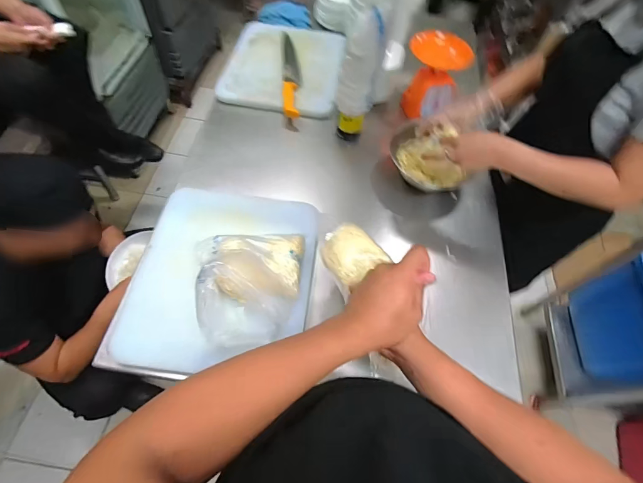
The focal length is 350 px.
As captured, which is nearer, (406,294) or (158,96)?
(406,294)

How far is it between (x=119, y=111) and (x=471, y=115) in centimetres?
157.1

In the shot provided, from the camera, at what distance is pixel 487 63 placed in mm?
2060

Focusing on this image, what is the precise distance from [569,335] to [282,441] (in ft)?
5.101

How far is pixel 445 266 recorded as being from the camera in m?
0.755

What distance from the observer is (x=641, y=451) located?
132.1 centimetres

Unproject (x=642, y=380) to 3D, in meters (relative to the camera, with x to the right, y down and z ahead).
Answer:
(1.193, 0.516, 1.296)

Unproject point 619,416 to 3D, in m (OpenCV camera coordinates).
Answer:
(1.171, 0.688, 1.372)

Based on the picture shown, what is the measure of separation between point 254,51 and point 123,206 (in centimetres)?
117.4

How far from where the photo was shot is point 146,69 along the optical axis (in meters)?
1.763

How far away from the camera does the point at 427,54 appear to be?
2.950 ft

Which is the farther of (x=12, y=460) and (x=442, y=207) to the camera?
(x=12, y=460)

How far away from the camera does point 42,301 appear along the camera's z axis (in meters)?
0.843

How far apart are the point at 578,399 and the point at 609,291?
0.479 m

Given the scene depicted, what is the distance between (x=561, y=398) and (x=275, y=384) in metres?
1.528

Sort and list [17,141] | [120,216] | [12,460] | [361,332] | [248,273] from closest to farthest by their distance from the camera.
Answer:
[361,332], [248,273], [12,460], [17,141], [120,216]

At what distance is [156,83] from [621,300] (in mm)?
2342

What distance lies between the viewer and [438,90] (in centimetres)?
95.2

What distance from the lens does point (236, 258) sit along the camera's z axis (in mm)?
566

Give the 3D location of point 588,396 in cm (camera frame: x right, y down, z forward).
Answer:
(110.6, 63.9, 144.4)

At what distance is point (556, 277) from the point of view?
5.220 ft

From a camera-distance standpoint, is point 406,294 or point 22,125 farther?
point 22,125

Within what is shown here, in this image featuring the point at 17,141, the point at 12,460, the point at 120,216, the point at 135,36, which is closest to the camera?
the point at 12,460
